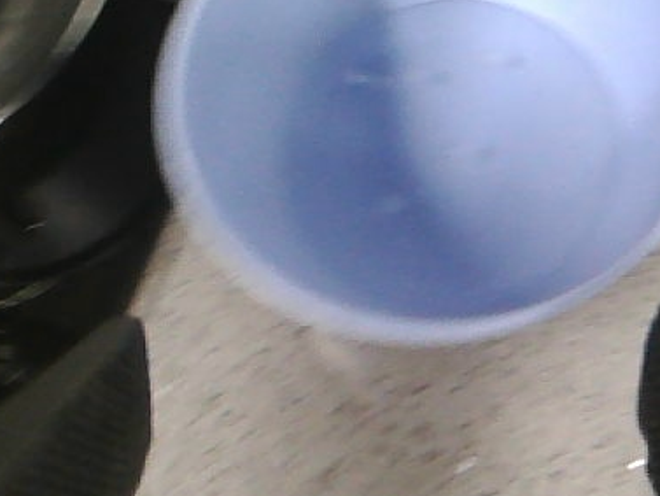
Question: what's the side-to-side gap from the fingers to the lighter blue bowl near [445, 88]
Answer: right by 1.6 centimeters

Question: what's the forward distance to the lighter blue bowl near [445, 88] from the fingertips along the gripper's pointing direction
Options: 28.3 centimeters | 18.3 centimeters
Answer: 18.3 centimeters

